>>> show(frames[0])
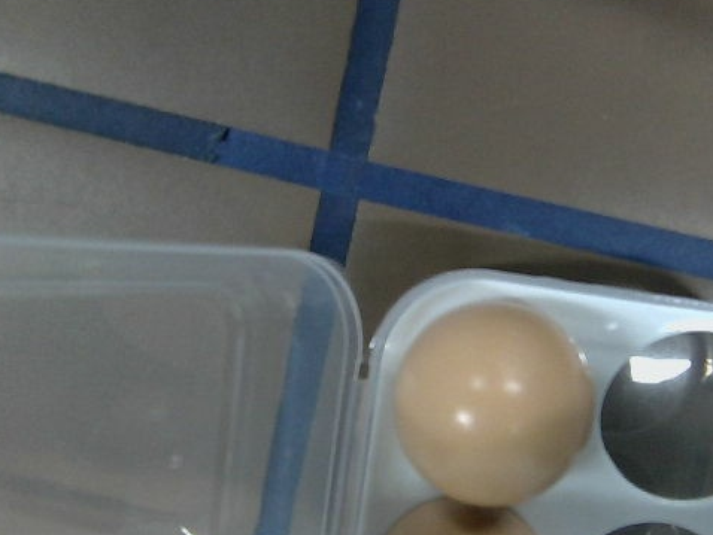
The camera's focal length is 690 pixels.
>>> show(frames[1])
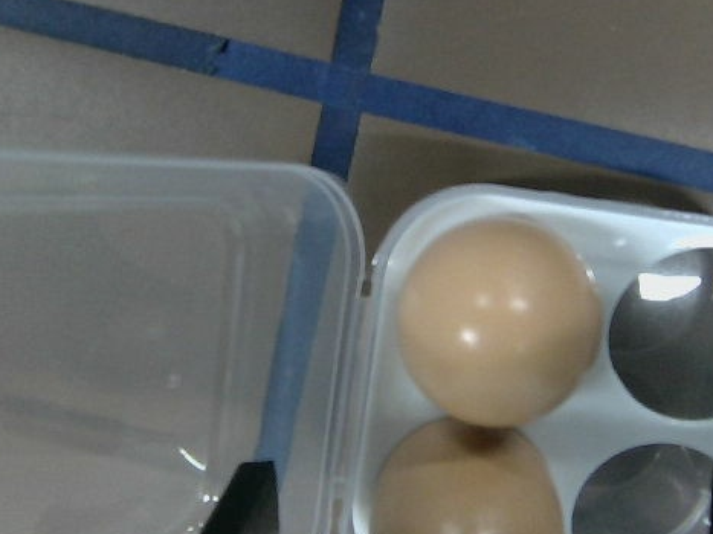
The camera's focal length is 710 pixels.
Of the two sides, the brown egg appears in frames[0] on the right.
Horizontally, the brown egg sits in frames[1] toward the right.
